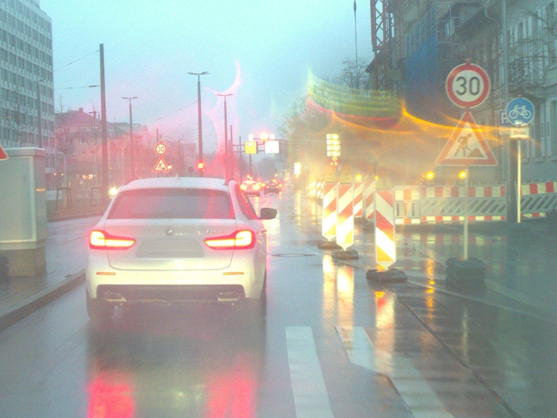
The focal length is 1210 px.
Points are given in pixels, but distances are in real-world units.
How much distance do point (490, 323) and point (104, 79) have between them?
16.3m

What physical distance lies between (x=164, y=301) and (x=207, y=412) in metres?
1.08

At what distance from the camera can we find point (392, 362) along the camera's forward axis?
56.1 feet

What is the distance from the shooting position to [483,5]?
25287mm

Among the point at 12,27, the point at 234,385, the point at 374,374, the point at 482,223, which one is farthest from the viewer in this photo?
the point at 482,223

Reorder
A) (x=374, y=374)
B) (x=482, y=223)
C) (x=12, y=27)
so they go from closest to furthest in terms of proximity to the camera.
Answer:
(x=12, y=27), (x=374, y=374), (x=482, y=223)

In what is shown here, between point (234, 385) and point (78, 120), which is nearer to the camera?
point (234, 385)

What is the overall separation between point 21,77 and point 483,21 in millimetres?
12406

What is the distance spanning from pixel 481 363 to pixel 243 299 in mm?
15322

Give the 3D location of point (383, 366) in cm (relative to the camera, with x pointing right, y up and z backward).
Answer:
(147, -220, -1707)

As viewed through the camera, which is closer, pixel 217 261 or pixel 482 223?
pixel 217 261

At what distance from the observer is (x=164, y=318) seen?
439 inches

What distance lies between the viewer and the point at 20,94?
15.8 m

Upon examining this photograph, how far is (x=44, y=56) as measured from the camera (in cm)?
1581

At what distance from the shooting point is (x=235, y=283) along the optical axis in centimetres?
1112

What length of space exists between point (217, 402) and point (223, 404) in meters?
0.11

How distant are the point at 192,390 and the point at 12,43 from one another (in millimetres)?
6559

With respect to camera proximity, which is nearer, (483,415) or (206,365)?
(206,365)

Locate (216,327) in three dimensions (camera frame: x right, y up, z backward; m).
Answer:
(-0.57, -1.08, -11.13)

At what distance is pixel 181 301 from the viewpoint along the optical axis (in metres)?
11.1

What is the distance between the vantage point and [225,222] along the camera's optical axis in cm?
1119

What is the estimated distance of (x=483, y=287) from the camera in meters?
29.8

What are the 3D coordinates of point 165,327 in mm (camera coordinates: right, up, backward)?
(-1035, -1072, -11093)
